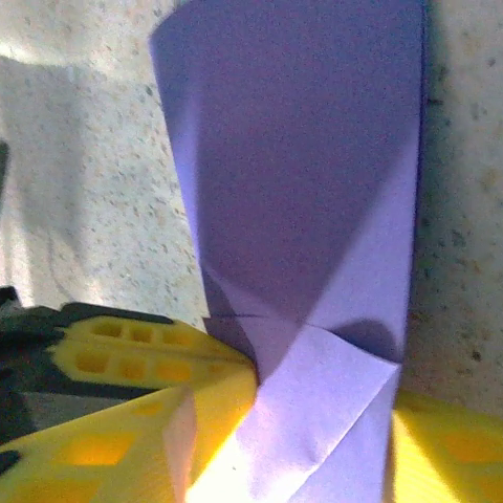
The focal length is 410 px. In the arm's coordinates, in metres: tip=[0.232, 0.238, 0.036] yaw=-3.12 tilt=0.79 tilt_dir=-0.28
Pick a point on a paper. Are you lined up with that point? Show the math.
Paper: pixel (305, 157)
Where the gripper would land, going straight down: (350, 364)
Gap right in the picture ~ -0.016 m
Gap up in the picture ~ 0.054 m
Picture right, in the arm's axes = (cos(yaw), sin(yaw)) = (cos(-3.12), sin(-3.12)) = (-1.000, -0.022)
Picture up, in the arm's axes = (-sin(yaw), cos(yaw)) = (0.022, -1.000)
Move = gap right * picture right + gap up * picture up = -0.016 * (-1.000, -0.022) + 0.054 * (0.022, -1.000) = (0.017, -0.054) m
Goal = tip + move = (0.232, 0.238) + (0.017, -0.054) = (0.249, 0.184) m
Distance to move = sqrt(0.017**2 + (-0.054)**2) = 0.057 m
Lined up (within 0.02 m)? 0.057 >= 0.02, so no
